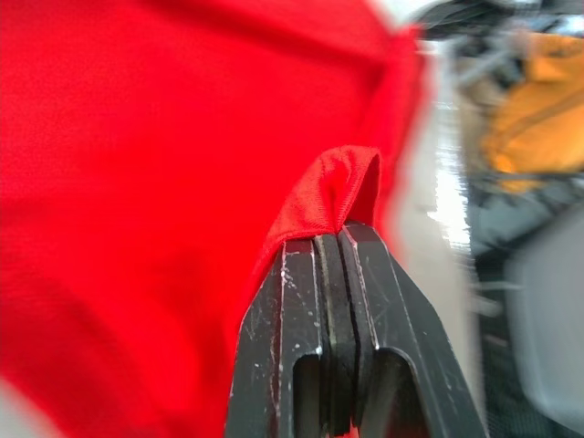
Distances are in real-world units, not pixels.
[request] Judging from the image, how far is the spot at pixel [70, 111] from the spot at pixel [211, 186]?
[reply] Roughly 6.6 cm.
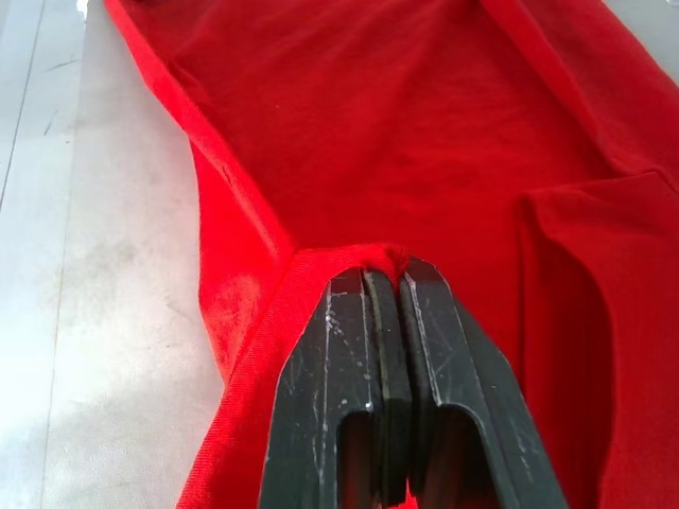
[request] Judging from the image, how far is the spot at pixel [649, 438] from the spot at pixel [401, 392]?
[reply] Roughly 9.2 cm.
